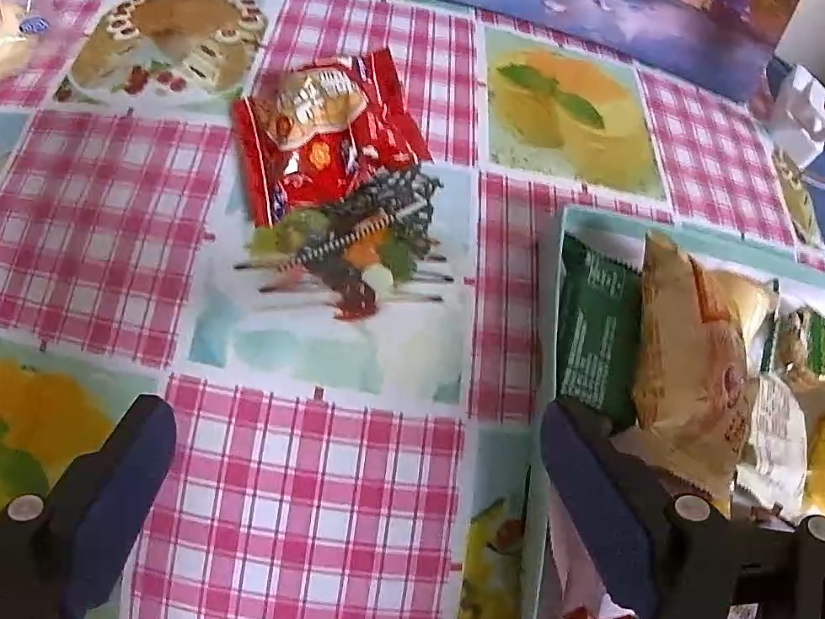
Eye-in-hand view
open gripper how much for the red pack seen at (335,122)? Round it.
8 centimetres
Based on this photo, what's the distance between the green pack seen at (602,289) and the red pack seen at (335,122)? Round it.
14 centimetres
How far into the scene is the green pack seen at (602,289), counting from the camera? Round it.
20 centimetres
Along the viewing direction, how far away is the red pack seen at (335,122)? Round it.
21 centimetres
